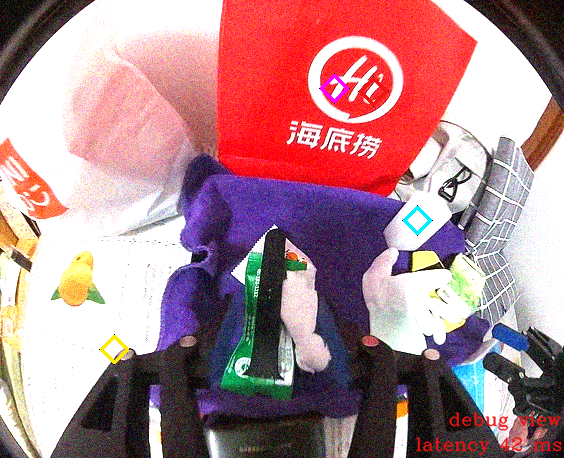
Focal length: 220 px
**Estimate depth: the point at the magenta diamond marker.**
Estimated at 0.140 m.

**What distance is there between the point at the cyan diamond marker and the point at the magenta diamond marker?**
It comes to 0.161 m.

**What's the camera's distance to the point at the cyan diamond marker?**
It's 0.204 m away.

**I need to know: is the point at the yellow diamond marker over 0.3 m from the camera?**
No

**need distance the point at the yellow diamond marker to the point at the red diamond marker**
About 0.325 m, straight-line.

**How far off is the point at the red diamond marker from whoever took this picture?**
About 0.138 m.

